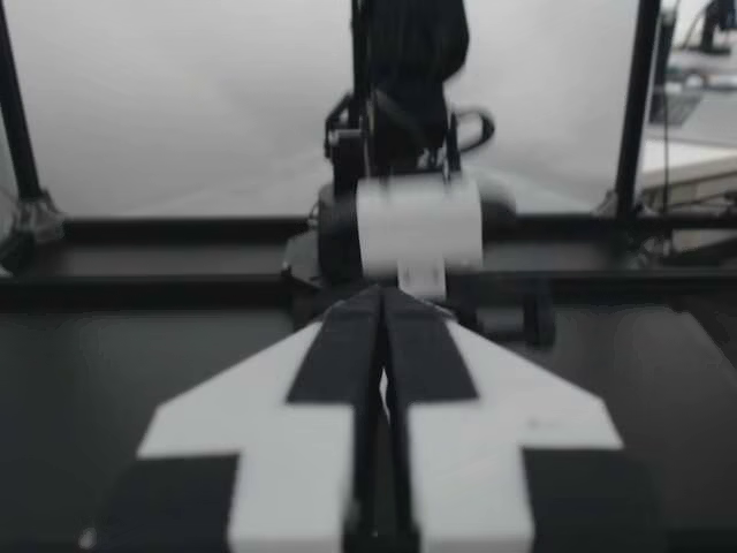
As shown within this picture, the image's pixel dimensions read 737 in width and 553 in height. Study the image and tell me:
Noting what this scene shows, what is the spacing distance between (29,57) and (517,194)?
60.6cm

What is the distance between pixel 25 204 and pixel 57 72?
0.524ft

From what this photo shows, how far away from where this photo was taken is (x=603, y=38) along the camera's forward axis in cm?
84.6

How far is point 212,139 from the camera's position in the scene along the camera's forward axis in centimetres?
91.2

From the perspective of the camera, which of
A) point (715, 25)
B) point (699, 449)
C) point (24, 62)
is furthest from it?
point (715, 25)

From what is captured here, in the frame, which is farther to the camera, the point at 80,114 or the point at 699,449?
the point at 80,114

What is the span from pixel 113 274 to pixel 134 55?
0.896ft

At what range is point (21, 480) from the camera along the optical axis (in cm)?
50.0

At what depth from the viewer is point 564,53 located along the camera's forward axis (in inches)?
33.93

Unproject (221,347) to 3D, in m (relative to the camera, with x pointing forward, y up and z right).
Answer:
(0.655, -0.066, -0.151)

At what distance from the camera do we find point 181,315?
2.323 ft

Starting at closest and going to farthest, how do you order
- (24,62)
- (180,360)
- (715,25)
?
(180,360) < (24,62) < (715,25)

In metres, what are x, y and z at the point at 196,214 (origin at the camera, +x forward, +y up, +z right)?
(0.948, 0.075, -0.251)

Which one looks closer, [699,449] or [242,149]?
[699,449]

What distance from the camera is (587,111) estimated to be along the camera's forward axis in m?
0.888

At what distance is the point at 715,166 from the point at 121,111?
0.823 metres

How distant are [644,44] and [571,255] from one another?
0.825 ft

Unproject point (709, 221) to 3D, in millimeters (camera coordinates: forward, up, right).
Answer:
(888, 62, 385)

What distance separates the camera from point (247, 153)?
92.4cm

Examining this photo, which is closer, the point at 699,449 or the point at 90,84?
the point at 699,449

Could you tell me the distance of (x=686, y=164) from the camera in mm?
1055

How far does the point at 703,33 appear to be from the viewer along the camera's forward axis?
1.911m

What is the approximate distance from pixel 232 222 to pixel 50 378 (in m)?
0.327
